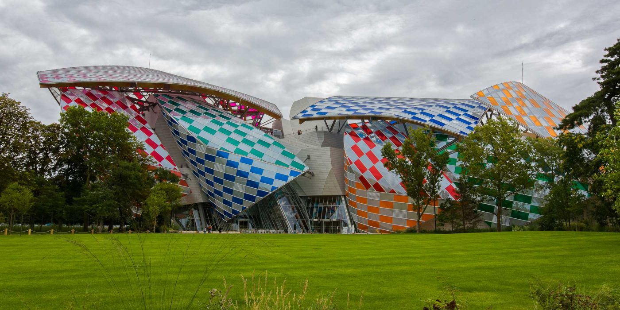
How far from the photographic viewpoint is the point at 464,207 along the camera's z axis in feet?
128

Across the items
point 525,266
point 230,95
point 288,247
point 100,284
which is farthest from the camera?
point 230,95

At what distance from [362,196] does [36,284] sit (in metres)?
38.3

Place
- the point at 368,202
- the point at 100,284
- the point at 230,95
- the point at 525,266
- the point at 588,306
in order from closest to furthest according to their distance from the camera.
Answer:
the point at 588,306 < the point at 100,284 < the point at 525,266 < the point at 368,202 < the point at 230,95

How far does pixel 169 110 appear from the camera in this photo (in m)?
52.6

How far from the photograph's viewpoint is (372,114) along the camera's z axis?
4806 centimetres

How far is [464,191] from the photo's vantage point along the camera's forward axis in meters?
38.6

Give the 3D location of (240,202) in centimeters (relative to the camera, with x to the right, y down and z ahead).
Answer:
(-733, 503, 4800)

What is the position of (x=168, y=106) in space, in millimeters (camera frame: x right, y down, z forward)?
(-16656, -5761, 53438)

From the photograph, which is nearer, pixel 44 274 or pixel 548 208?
pixel 44 274

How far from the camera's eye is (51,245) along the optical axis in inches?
758

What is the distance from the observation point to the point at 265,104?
2509 inches

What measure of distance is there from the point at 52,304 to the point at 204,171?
4276 centimetres

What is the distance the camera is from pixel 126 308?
6785 millimetres

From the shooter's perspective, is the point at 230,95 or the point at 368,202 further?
the point at 230,95

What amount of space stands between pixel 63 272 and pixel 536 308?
1000 cm

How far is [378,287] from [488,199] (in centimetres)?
3281

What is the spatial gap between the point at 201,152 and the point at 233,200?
20.6 feet

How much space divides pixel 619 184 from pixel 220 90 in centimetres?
4712

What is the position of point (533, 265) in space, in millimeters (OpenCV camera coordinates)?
(5841, 2883, 11844)

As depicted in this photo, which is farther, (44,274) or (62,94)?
(62,94)

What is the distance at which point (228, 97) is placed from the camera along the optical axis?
57.6 metres

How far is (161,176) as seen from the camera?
47000 mm
